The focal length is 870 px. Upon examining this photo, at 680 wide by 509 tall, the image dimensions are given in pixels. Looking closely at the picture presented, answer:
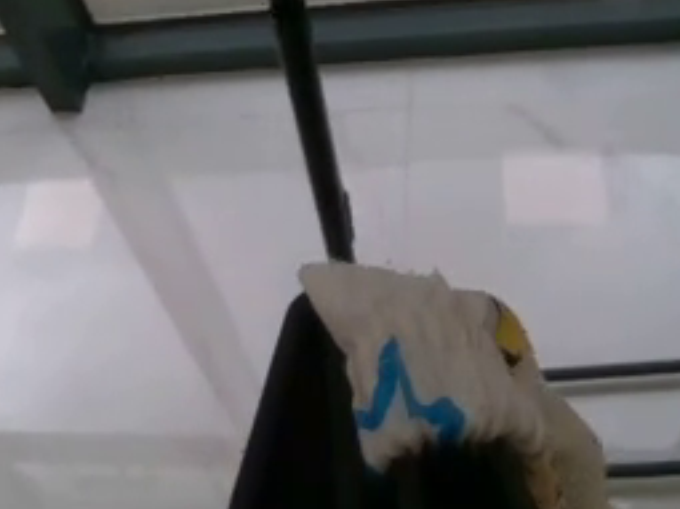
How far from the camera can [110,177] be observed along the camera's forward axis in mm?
1617

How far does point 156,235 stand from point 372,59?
55.7cm

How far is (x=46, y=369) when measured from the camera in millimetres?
1402

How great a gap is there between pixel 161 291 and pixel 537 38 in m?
0.852

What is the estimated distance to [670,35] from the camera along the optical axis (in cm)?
168.8

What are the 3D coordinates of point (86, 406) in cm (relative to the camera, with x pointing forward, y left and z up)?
(136.0, 40.8, -24.5)

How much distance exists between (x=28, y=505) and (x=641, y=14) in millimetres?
1367

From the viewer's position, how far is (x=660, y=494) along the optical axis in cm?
126.3

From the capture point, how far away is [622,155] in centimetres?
158.6

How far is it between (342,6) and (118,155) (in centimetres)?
51.9

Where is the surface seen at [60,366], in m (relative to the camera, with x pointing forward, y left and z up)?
(1.404, 0.465, -0.186)

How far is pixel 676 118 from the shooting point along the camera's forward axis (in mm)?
1615

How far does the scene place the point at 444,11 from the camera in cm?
170.3

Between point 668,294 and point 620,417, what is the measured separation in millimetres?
230

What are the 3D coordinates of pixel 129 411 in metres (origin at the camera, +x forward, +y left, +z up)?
(1.347, 0.335, -0.250)

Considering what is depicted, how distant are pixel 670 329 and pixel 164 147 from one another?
93.5 centimetres

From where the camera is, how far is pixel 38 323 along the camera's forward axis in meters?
1.456

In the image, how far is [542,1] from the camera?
5.554ft
